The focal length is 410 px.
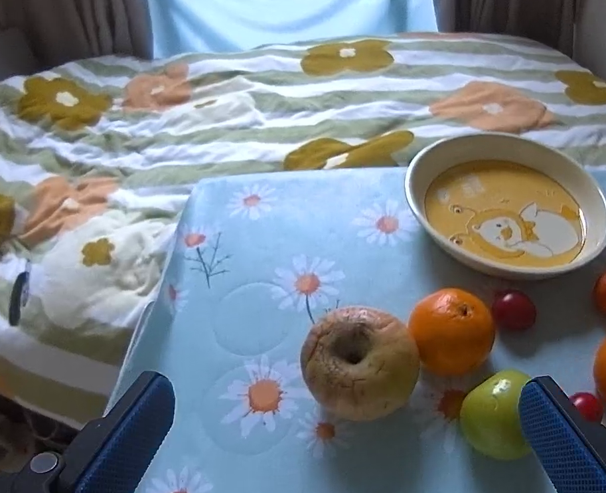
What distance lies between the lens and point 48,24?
1.176 meters

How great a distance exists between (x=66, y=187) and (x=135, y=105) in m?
0.375

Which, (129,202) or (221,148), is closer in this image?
(129,202)

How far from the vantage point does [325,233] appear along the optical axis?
37.9cm

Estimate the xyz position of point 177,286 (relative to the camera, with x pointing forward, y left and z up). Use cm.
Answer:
(35.7, 11.4, -3.5)

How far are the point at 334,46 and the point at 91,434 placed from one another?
1254mm

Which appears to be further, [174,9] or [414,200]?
[174,9]

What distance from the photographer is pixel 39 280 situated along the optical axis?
25.51 inches

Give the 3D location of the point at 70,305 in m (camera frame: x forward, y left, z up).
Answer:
(0.611, 0.398, -0.095)

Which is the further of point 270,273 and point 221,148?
point 221,148

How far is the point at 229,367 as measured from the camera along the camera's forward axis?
0.296 m

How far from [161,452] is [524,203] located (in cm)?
38.5

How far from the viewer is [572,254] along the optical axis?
0.996ft

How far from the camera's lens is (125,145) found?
0.966 meters

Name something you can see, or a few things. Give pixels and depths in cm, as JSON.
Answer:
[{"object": "daisy cloth", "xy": [285, 491], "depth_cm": 22.6}, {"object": "wrinkled yellow apple", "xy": [360, 363], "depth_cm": 22.6}, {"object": "big orange", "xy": [451, 331], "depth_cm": 23.7}, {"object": "green apple", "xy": [494, 414], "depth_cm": 19.5}]

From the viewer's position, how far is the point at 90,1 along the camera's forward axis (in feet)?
3.820

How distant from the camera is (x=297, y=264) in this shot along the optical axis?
35.8 centimetres

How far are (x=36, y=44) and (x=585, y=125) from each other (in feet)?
6.074
